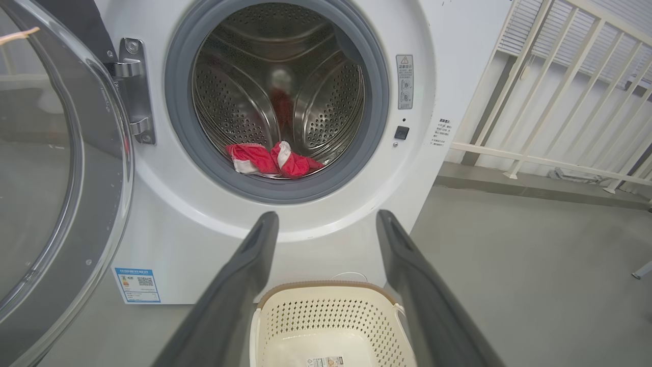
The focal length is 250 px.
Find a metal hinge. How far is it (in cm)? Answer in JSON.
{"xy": [134, 92], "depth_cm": 31.9}
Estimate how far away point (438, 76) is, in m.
0.373
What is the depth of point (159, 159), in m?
0.384
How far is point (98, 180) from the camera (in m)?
0.224
